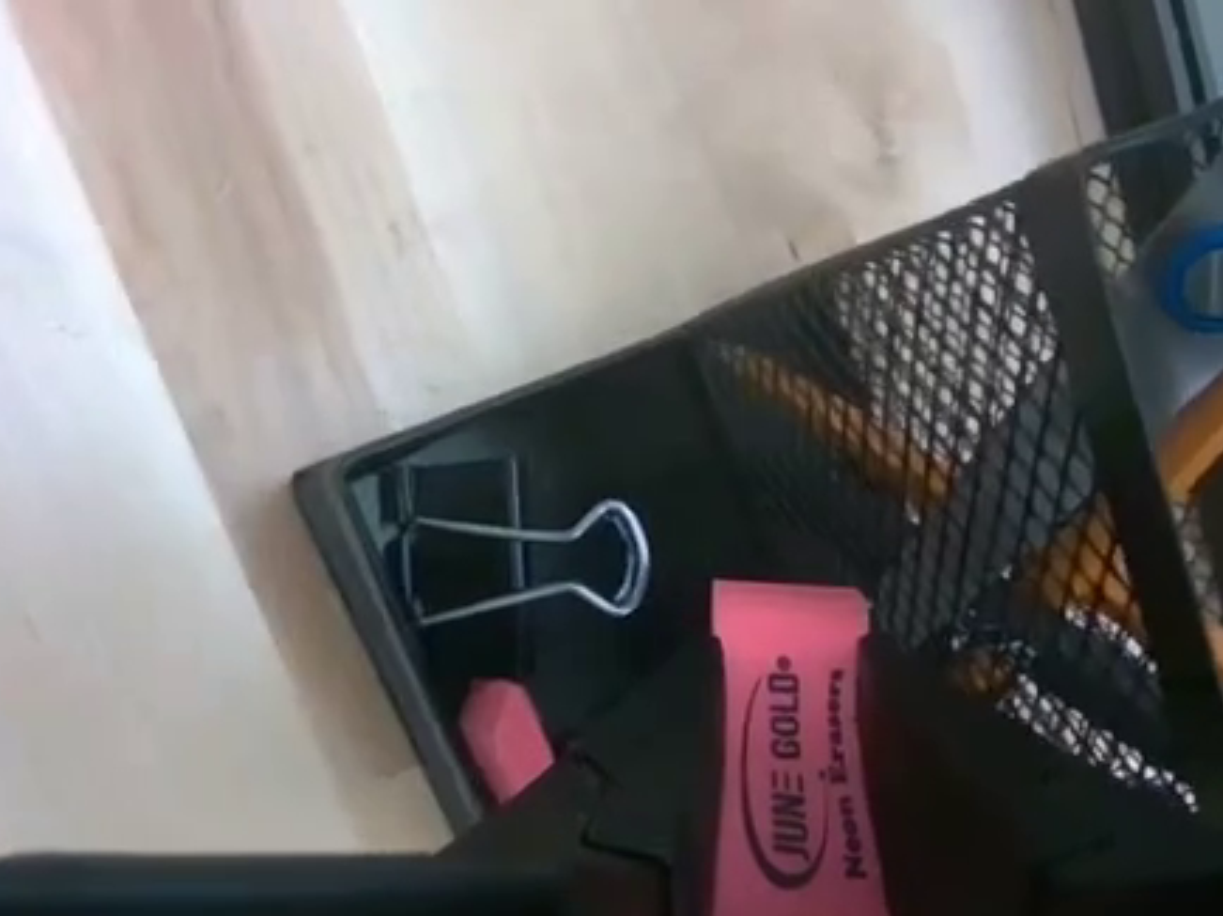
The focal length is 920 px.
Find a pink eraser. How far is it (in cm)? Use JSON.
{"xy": [503, 728], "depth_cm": 12.6}
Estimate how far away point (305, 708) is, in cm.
13.5
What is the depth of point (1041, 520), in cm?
10.9
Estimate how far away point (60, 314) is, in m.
0.121
